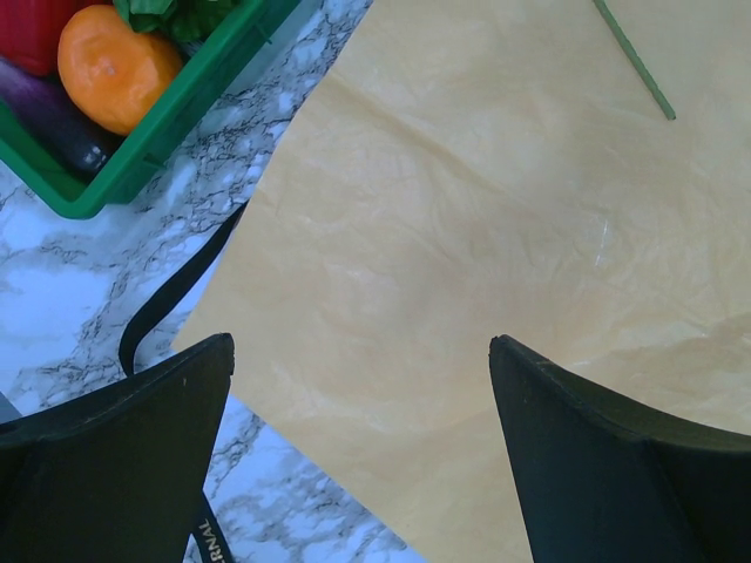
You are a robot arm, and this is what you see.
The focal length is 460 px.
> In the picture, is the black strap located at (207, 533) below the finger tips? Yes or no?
Yes.
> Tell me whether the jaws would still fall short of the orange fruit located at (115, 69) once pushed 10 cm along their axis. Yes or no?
Yes.
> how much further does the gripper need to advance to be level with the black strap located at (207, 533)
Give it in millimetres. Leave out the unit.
6
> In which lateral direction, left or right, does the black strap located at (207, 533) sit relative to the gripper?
left
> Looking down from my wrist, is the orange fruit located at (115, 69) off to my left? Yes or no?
Yes.
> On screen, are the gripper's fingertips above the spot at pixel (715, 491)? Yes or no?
Yes.
